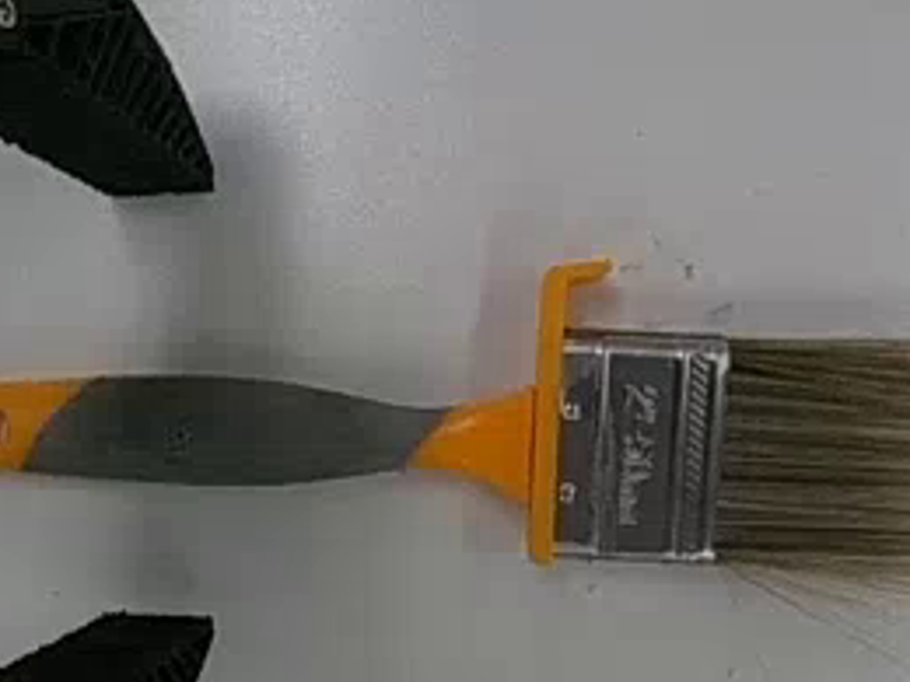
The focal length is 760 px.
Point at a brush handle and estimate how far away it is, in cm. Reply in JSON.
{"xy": [176, 431], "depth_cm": 16.1}
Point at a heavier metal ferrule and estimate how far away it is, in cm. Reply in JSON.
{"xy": [645, 379], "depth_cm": 15.9}
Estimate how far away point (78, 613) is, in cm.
17.9
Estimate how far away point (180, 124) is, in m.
0.186
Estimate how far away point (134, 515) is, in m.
0.176
